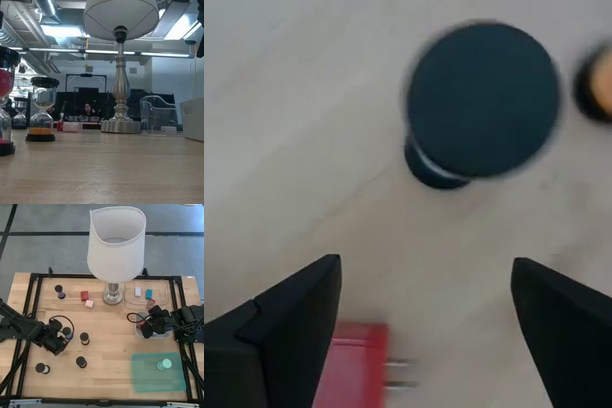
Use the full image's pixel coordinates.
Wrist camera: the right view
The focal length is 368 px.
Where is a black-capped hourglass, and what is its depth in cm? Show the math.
Pixel: (481, 96)
Endpoints: (481, 22), (481, 178)
Size in the image = 178 − 22 = 156 px
Physical size ≈ 4.5 cm
Depth = focal length × physical size ÷ size in the image = 368 × 4.5 ÷ 156 = 10.6 cm
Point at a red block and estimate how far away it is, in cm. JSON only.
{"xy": [359, 362], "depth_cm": 18.5}
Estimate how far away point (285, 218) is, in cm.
20.8
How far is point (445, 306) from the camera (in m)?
0.21
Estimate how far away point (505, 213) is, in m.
0.21
